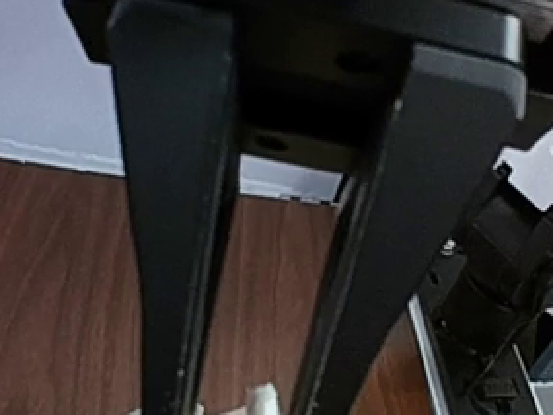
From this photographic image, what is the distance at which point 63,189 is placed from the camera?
0.533 m

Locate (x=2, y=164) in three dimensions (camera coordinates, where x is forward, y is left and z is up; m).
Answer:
(0.536, 0.238, 0.034)

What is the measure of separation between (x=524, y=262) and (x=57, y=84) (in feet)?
1.392

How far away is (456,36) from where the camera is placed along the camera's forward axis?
98 millimetres

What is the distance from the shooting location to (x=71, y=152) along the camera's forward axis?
0.618 metres

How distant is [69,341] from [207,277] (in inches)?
13.96

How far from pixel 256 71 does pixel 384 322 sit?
0.048 m

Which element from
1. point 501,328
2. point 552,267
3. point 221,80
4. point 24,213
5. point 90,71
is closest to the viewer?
point 221,80

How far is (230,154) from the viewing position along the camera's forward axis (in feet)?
0.353

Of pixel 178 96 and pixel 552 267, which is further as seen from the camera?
pixel 552 267

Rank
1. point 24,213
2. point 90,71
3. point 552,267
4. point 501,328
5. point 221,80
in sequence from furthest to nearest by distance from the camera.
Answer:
point 90,71 > point 24,213 > point 501,328 > point 552,267 > point 221,80

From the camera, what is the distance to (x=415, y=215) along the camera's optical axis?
0.327ft

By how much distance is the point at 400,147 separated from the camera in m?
0.098

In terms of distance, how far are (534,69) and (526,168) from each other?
0.298 meters

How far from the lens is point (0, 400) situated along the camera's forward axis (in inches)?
14.65

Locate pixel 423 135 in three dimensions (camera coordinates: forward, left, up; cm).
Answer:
(9.8, -2.2, 1.1)

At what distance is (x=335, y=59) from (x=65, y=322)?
37.7 cm

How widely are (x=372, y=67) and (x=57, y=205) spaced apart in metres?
0.454

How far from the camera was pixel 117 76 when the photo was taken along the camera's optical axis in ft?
0.316

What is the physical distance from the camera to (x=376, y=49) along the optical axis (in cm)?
10.2

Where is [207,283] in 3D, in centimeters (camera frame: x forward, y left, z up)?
(10.1, 1.1, -1.2)

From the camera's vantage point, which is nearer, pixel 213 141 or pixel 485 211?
pixel 213 141

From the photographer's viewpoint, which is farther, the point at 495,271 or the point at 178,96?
the point at 495,271
